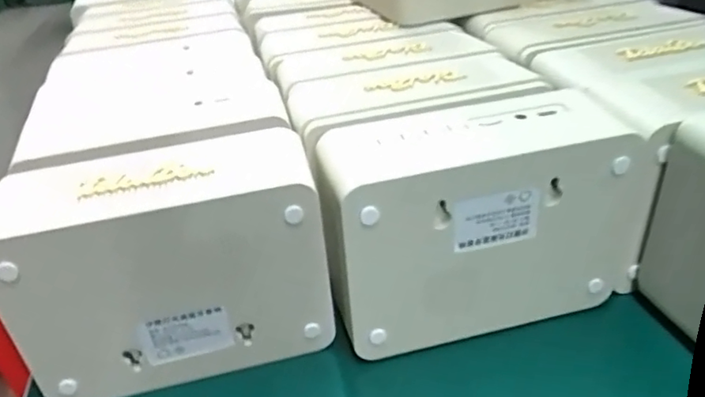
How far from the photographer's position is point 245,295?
0.888 ft

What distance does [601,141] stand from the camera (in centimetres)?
25.2

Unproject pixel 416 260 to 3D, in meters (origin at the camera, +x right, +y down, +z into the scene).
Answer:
(0.028, 0.028, 0.263)

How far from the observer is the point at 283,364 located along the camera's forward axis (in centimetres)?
29.5

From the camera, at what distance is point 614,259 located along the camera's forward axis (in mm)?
293

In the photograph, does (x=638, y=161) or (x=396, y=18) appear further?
(x=396, y=18)

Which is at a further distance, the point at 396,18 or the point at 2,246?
the point at 396,18

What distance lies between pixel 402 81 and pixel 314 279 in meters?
0.121

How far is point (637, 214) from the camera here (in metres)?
0.283

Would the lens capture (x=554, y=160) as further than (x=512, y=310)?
No

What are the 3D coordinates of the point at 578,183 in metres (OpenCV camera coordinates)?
(0.101, -0.007, 0.263)

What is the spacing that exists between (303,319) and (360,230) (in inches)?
2.62

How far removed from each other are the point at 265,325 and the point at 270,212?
0.066 meters

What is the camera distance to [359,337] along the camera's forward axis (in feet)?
0.923

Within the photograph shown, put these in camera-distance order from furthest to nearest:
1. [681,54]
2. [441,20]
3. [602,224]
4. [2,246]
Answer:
[441,20] → [681,54] → [602,224] → [2,246]

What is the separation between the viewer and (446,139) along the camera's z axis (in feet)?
0.874

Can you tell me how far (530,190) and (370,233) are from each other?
73 mm

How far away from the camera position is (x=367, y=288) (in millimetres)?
265

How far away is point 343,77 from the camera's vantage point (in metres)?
0.338

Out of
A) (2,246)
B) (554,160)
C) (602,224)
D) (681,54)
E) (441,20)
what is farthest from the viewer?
(441,20)

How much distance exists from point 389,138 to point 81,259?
13.9 cm

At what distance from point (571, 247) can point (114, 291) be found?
0.209 meters

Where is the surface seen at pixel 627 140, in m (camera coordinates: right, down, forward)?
(0.119, -0.025, 0.254)
